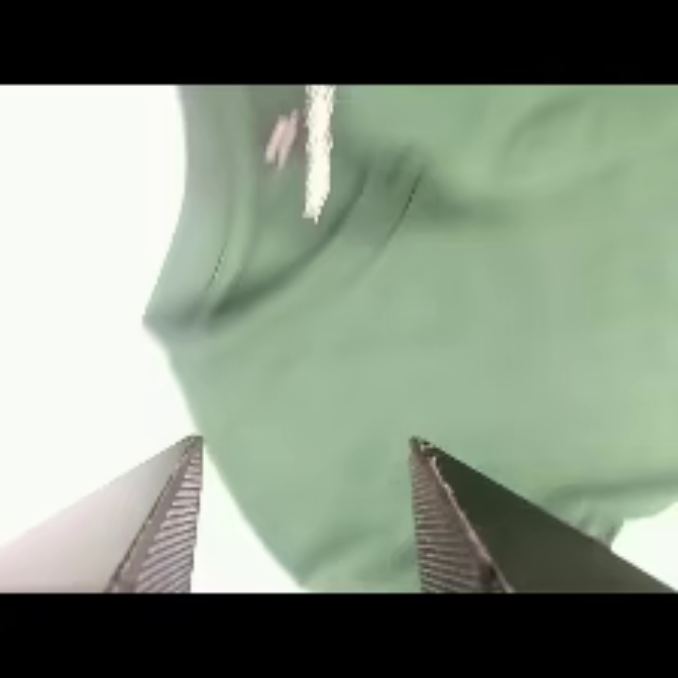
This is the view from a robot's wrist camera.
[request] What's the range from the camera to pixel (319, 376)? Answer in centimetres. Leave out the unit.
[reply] 32.5
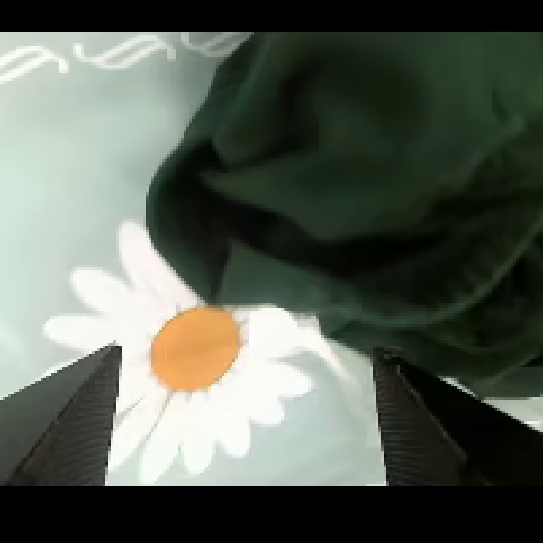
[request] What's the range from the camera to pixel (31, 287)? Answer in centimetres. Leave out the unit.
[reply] 21.8
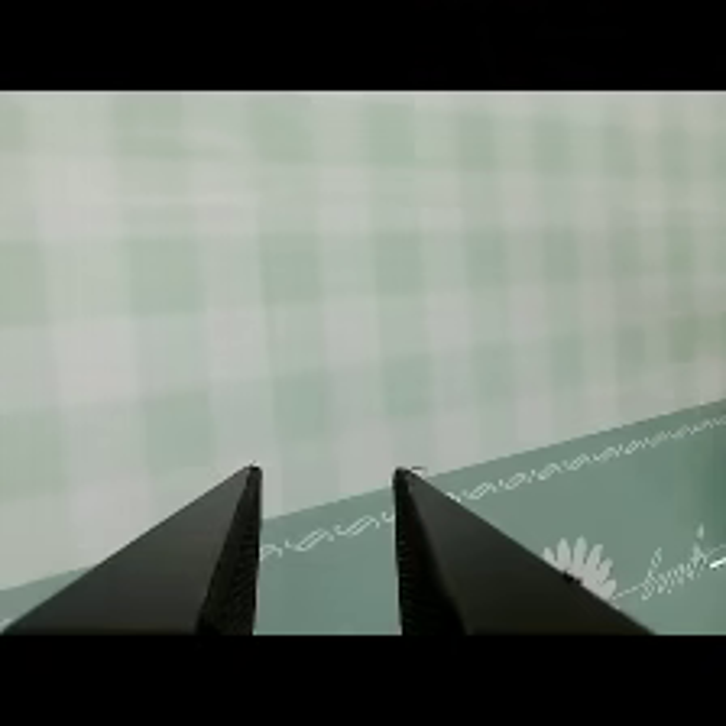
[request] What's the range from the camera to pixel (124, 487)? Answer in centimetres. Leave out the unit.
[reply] 38.2
